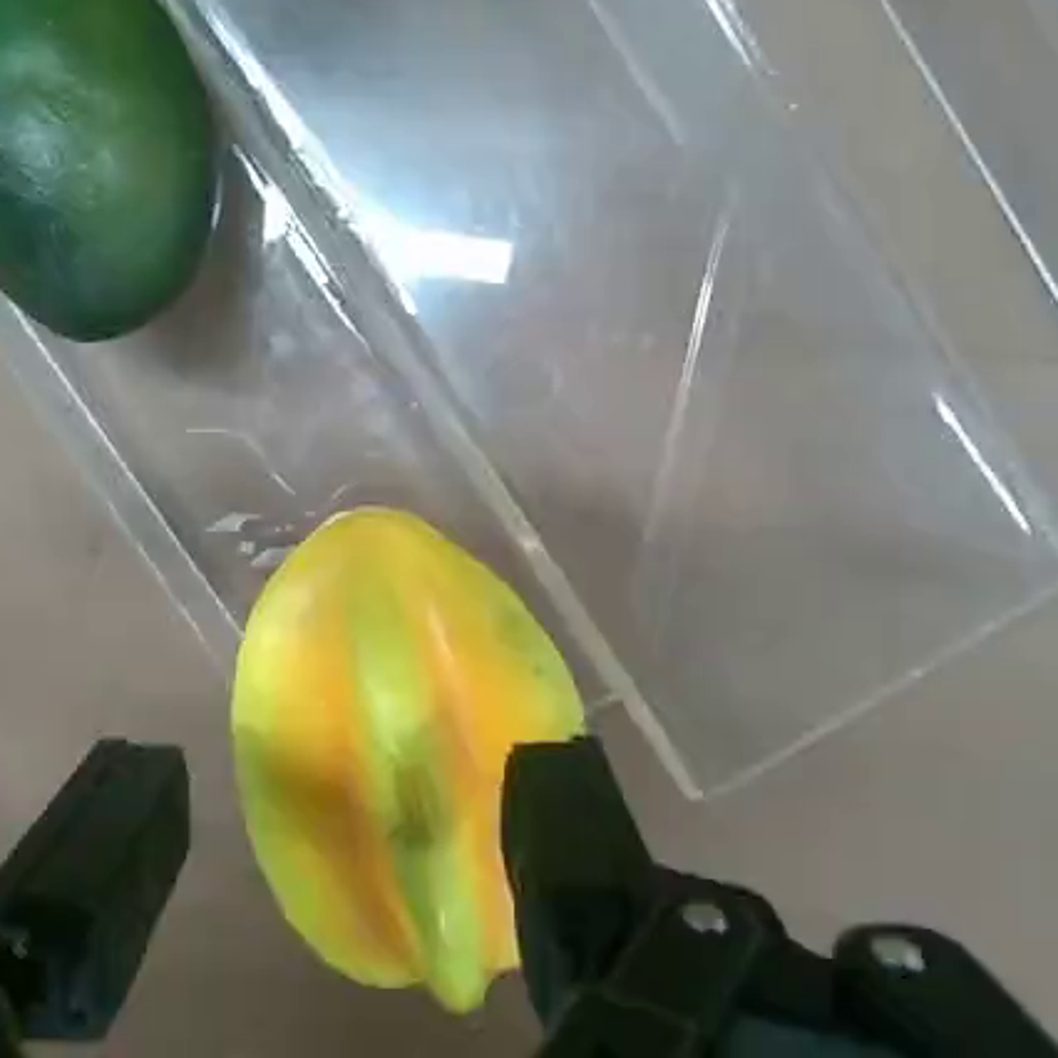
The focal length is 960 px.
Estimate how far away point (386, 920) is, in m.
0.18
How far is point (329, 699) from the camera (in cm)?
17.7
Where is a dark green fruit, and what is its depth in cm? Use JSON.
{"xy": [53, 113], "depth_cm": 16.7}
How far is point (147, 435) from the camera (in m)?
0.26
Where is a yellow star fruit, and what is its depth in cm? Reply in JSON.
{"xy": [396, 671], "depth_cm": 17.3}
